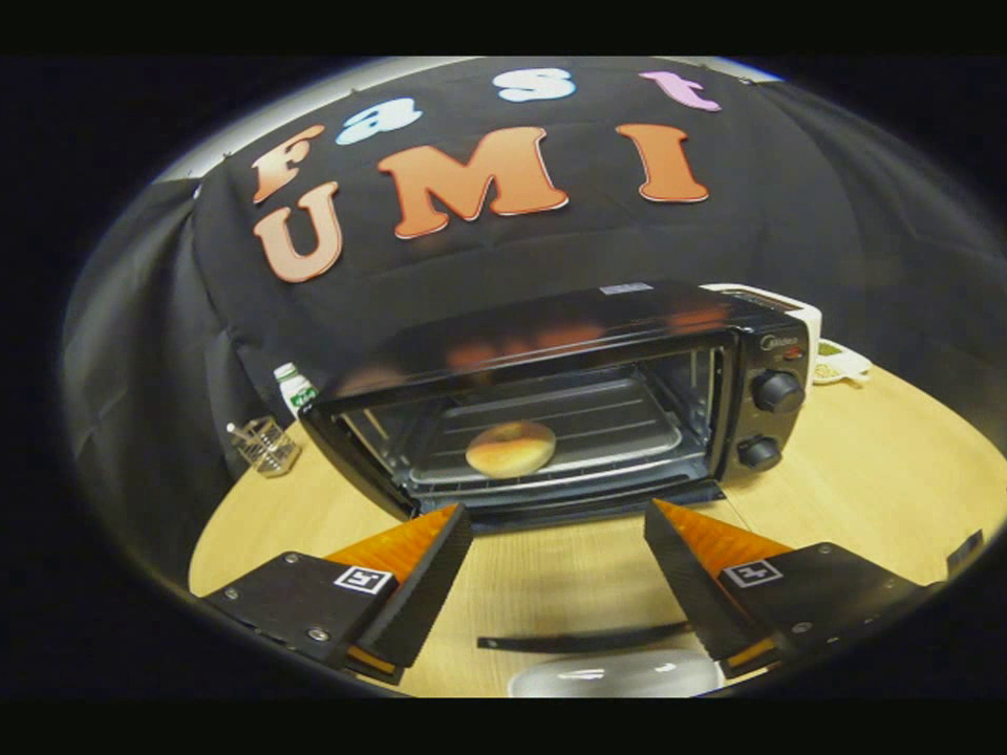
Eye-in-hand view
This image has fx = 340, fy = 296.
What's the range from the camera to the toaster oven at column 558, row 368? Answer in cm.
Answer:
20.7 cm
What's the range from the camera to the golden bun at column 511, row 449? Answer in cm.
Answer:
26.7 cm
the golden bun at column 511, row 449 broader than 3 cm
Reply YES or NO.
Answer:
YES
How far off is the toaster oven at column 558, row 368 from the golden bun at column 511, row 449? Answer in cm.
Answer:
9.9 cm
